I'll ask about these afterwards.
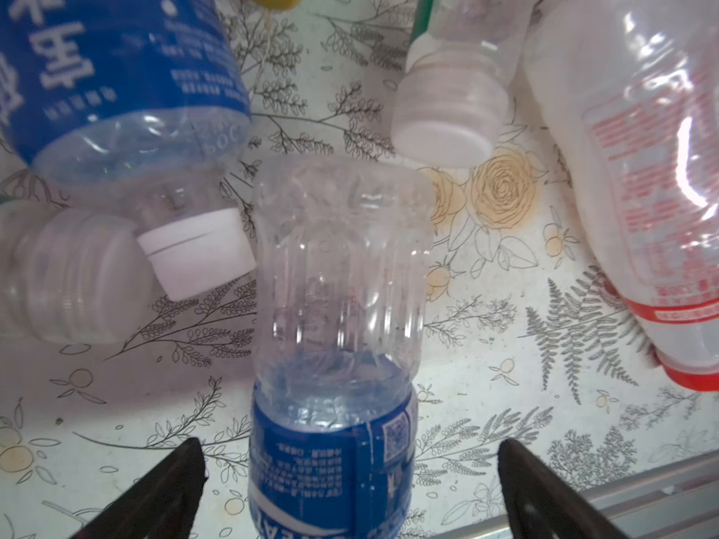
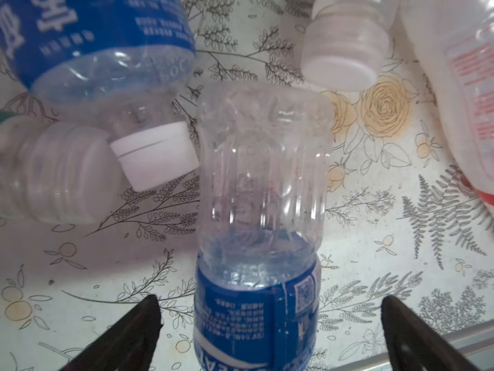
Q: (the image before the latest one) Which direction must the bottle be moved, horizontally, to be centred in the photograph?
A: right
